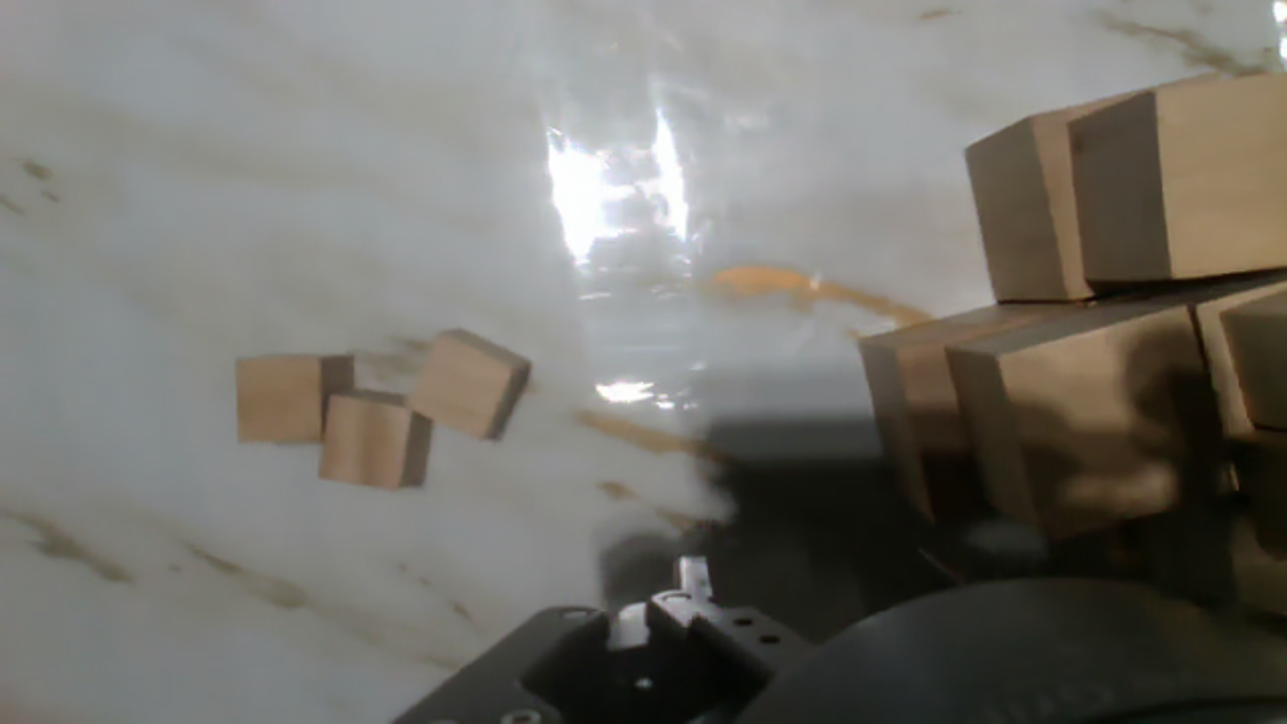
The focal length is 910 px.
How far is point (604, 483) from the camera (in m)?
0.348
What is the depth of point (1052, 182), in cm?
27.5
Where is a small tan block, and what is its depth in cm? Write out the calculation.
Position in the image: (288, 383)
Edge pixels: (294, 356), (294, 441)
Span in the image = 441 - 356 = 85 px
Real span ≈ 3.0 cm
Depth = focal length · real span / span in the image = 910 · 3.0 / 85 = 32.1 cm
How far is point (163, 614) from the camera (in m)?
0.356
